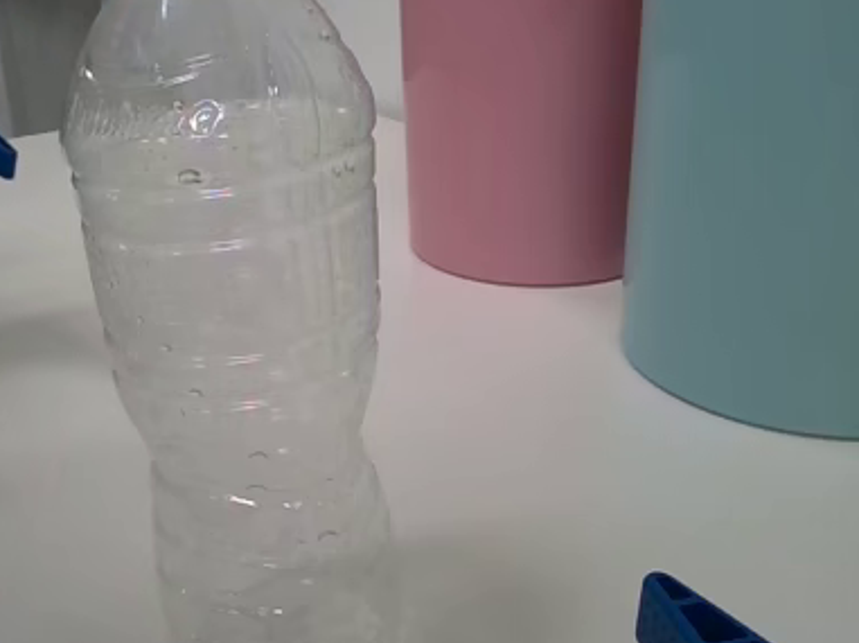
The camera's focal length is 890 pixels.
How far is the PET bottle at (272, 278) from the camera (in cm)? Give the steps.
True size ≈ 5.9 cm
Endpoints: (94, 288), (377, 273)
Apparent size = sqrt((377 - 94)^2 + (288 - 273)^2) = 283 px
Depth = focal length * true size / apparent size = 890 * 5.9 / 283 = 18.6 cm
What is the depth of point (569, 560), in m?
0.280
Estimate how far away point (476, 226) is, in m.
0.473
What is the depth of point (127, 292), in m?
0.174
